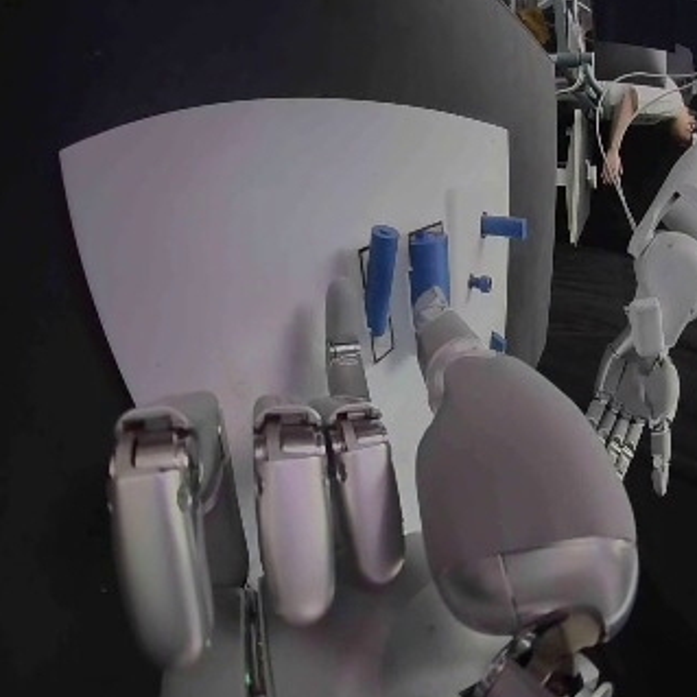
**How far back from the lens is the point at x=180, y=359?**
10.8 centimetres.

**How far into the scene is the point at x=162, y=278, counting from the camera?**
Roughly 10.0 centimetres from the viewpoint.

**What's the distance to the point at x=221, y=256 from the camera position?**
Its depth is about 11.5 centimetres.

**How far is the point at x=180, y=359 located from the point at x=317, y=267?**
7.4 centimetres

